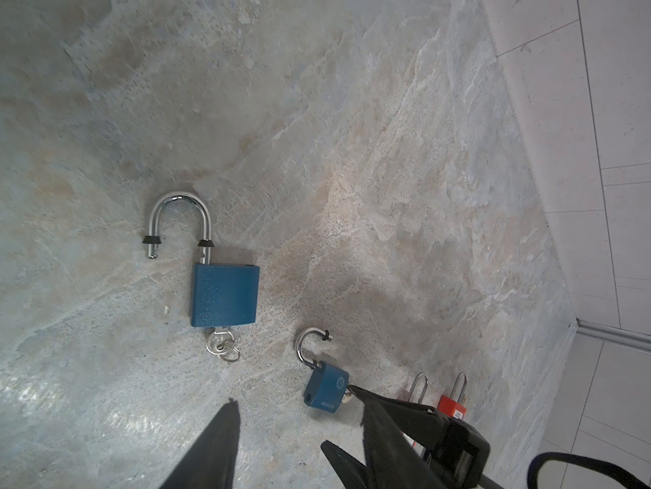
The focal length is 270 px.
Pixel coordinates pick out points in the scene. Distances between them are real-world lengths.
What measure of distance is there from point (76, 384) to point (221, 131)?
16.9 centimetres

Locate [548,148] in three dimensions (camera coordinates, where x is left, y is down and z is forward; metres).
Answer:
(-0.375, -0.149, 0.509)

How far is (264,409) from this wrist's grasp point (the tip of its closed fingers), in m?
0.15

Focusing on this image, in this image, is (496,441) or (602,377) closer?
(496,441)

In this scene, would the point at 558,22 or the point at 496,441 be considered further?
the point at 496,441

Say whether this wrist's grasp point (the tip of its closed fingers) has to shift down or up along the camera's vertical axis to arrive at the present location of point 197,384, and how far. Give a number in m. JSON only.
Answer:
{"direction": "down", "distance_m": 0.038}

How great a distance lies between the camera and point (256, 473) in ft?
0.72

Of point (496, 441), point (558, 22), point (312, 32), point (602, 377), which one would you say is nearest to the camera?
point (312, 32)

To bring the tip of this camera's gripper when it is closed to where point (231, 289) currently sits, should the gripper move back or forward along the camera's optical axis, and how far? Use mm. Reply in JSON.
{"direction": "forward", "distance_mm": 88}

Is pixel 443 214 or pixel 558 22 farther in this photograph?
pixel 558 22

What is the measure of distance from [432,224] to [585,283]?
62.7 centimetres

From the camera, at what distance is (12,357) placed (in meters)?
0.12

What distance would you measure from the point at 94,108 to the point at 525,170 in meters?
0.58

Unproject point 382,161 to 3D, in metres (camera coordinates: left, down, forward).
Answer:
(-0.054, -0.076, 0.282)

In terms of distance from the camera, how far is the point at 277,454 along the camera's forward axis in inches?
9.05

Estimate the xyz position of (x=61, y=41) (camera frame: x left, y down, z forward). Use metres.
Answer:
(0.134, -0.096, 0.132)

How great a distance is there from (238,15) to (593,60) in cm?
46.0

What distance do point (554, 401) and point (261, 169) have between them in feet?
3.35

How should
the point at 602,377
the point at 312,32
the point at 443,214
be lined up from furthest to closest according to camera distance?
the point at 602,377, the point at 443,214, the point at 312,32

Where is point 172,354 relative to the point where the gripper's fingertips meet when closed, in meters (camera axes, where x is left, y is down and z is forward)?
(0.094, 0.013, 0.082)

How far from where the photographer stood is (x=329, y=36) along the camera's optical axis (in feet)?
0.76

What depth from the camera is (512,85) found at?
457 millimetres

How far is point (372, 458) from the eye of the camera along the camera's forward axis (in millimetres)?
75

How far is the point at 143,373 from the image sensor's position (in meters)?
0.16

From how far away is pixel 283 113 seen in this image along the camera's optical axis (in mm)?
212

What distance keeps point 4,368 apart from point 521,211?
0.63m

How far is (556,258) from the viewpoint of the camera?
640 mm
